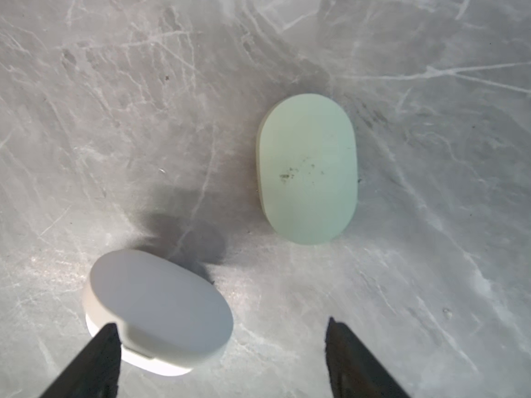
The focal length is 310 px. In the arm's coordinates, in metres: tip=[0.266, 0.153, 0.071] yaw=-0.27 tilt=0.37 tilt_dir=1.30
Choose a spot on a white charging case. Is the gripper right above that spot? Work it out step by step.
White charging case: pixel (168, 309)
Spot straight below the gripper: (226, 260)
Gap right in the picture ~ -0.022 m
Gap up in the picture ~ -0.003 m
Picture right, in the arm's axes = (cos(yaw), sin(yaw)) = (cos(-0.27), sin(-0.27)) = (0.964, -0.267)
Picture up, in the arm's axes = (-sin(yaw), cos(yaw)) = (0.267, 0.964)
Move = gap right * picture right + gap up * picture up = -0.022 * (0.964, -0.267) + (-0.003) * (0.267, 0.964) = (-0.022, 0.003) m
Goal = tip + move = (0.266, 0.153) + (-0.022, 0.003) = (0.244, 0.156) m
Distance to move = sqrt((-0.022)**2 + 0.003**2) = 0.022 m
Lined up (within 0.02 m)? 0.022 >= 0.02, so no
